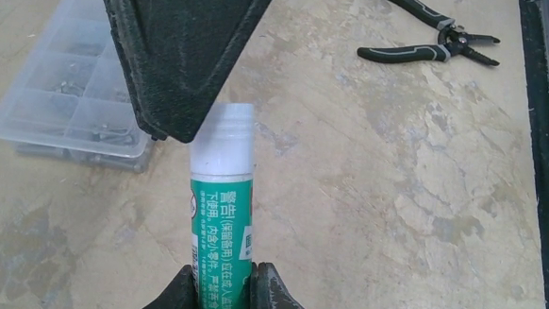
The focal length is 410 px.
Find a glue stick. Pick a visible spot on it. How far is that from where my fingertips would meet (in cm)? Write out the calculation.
Where the fingertips would meet: pixel (231, 271), depth ≈ 14.8 cm
Glue stick: pixel (223, 140), depth ≈ 11.2 cm
Ahead = object depth − fingertip depth = 11.2 − 14.8 = -3.6 cm
Right of the fingertips ≈ 0.0 cm
Down from the fingertips ≈ -4.2 cm
Straight-line distance = √(ahead² + right² + down²) = √((-3.6)² + 0.0² + (-4.2)²) = 5.5 cm
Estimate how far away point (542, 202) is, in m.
0.384
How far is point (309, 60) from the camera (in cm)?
46.0
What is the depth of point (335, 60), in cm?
46.2
